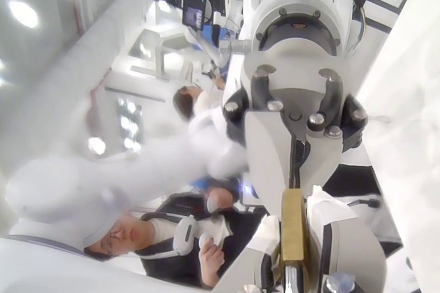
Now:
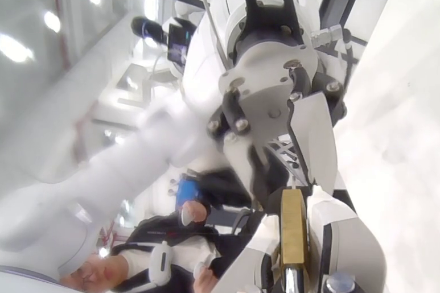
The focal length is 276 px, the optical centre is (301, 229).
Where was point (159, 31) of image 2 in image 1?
out of view
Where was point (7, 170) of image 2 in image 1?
[24, 139]
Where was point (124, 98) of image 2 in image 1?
[137, 65]
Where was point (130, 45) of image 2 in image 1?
[142, 9]
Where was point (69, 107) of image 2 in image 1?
[82, 75]
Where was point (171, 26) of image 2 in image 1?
out of view
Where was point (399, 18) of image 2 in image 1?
out of view
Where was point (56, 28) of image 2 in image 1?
out of view
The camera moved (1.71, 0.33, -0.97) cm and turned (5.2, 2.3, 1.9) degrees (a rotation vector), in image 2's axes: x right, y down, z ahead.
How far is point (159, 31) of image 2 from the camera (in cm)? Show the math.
Match in image 1: out of view, so can't triangulate
Estimated depth: about 210.1 cm
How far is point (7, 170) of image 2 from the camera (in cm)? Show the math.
Match in image 1: (24, 139)
Lens distortion: too large to triangulate
Estimated depth: about 329.0 cm
